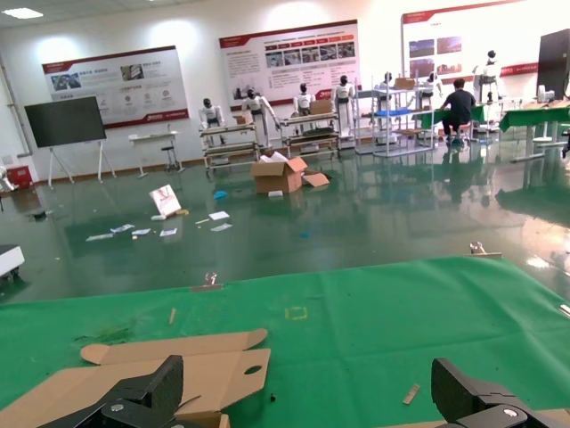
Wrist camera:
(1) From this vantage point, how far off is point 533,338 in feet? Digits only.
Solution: 1.6
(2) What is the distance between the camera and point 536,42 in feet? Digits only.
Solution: 15.5
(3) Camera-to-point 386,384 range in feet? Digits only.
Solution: 1.5
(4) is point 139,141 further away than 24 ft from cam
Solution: No
